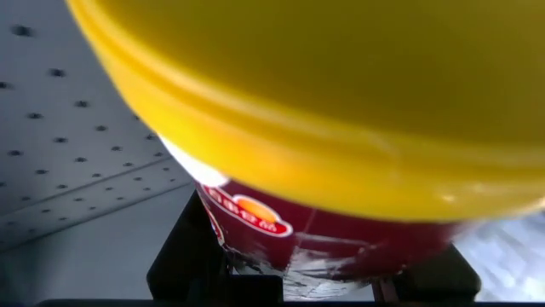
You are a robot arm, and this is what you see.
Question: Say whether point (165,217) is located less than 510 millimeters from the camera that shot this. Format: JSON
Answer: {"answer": true}

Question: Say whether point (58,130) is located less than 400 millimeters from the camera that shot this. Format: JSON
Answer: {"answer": true}

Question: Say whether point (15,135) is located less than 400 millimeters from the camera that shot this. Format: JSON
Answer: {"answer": true}

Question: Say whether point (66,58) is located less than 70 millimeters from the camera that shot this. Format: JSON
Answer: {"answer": false}

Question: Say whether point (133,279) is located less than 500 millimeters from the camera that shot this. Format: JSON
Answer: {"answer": true}

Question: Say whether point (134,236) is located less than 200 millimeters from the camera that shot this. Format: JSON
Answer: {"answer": false}

